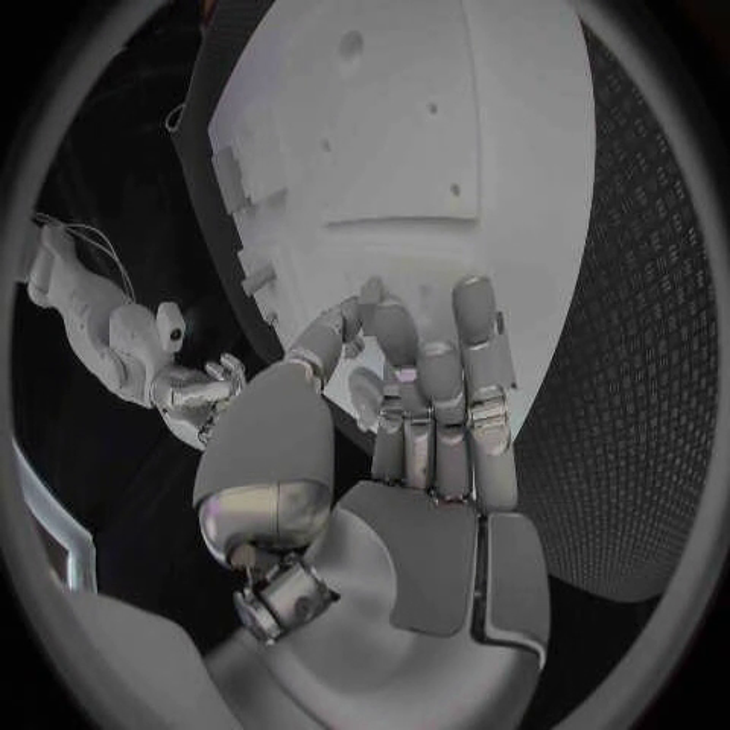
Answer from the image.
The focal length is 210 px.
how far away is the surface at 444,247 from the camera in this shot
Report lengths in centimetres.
approximately 10.1 cm
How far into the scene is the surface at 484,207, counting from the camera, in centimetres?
approximately 7.8 cm
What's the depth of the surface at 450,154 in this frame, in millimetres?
approximately 69 mm
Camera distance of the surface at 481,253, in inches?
approximately 3.5 in
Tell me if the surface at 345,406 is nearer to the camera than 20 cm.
no
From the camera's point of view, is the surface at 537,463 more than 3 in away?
yes
